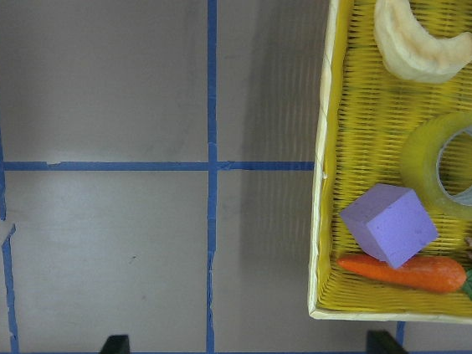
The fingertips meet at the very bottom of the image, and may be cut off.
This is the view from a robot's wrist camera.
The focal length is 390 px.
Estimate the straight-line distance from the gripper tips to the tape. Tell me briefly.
Looks like 328 mm.
